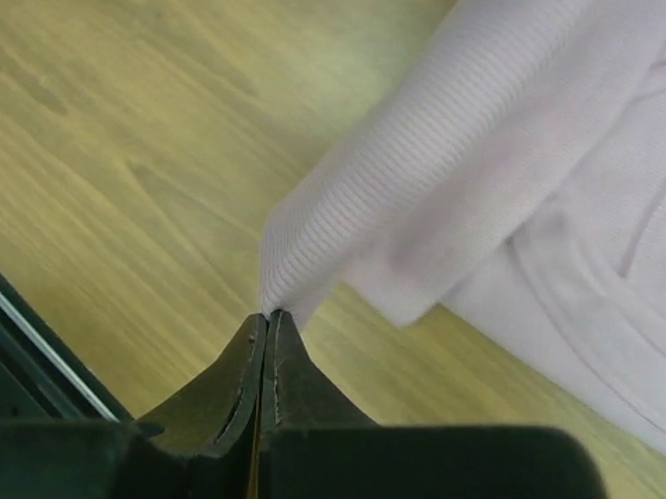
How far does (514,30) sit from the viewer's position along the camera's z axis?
0.175m

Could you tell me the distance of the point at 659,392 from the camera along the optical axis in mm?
239

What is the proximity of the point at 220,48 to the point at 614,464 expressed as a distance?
0.874 ft

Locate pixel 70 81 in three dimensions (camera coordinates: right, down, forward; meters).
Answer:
(-0.148, -0.095, 0.300)

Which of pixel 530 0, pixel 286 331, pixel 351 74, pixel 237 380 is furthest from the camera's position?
pixel 351 74

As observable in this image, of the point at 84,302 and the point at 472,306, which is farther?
the point at 84,302

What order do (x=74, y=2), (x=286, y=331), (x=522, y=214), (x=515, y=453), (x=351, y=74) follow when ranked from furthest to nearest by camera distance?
(x=74, y=2)
(x=351, y=74)
(x=522, y=214)
(x=286, y=331)
(x=515, y=453)

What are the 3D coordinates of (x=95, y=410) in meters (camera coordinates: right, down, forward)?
(-0.135, 0.091, 0.303)

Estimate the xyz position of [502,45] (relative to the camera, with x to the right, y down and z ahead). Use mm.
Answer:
(52, -63, 175)

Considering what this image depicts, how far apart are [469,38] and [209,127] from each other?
15.0 cm

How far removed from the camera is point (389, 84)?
0.260 metres

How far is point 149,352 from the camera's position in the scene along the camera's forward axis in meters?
0.294

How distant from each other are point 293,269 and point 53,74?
0.740 ft

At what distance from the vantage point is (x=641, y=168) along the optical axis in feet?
0.755

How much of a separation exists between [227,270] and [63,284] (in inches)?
4.07

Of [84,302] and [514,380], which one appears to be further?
[84,302]

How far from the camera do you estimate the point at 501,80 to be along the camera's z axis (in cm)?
17.7

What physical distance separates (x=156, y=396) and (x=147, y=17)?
0.670 feet

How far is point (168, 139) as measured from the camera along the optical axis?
0.287 meters

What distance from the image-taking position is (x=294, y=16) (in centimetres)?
26.9

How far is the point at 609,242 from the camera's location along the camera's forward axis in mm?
235

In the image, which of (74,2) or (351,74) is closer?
(351,74)
